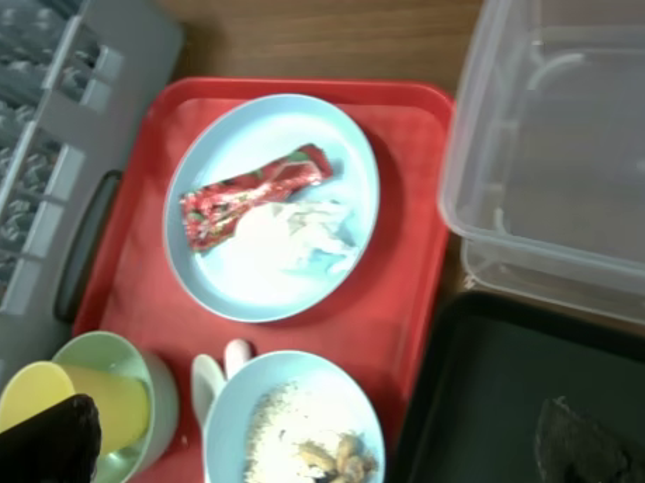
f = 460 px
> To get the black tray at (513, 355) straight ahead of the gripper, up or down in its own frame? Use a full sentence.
To aim directly at the black tray at (513, 355), the end effector must shift, in its own frame, down.
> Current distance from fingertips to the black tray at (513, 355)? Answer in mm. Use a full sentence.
The separation between the fingertips and the black tray at (513, 355) measures 227 millimetres.
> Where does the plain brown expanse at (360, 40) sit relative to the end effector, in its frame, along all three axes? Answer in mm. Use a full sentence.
Your fingertips get to the plain brown expanse at (360, 40) if you move the hand 33 millimetres to the right, 75 millimetres up and 345 millimetres forward.
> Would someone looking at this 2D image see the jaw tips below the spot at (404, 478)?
No.
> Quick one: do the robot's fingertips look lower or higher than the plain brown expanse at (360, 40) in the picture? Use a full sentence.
The robot's fingertips are lower in the picture.
